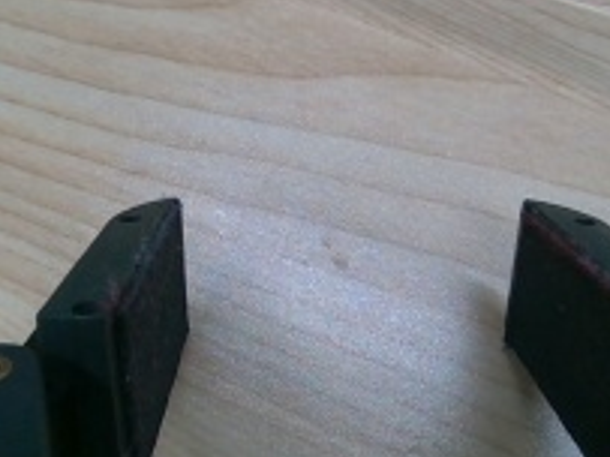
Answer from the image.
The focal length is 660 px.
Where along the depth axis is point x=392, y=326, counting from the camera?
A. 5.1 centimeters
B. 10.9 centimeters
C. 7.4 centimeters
B. 10.9 centimeters
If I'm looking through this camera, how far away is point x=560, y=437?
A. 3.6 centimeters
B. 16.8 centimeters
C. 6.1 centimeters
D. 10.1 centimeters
D. 10.1 centimeters
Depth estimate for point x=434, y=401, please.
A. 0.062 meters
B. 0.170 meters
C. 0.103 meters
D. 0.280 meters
C. 0.103 meters
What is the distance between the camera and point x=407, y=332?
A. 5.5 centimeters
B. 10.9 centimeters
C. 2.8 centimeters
B. 10.9 centimeters
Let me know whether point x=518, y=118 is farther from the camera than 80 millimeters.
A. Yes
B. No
A. Yes
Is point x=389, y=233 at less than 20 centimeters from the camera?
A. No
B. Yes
B. Yes
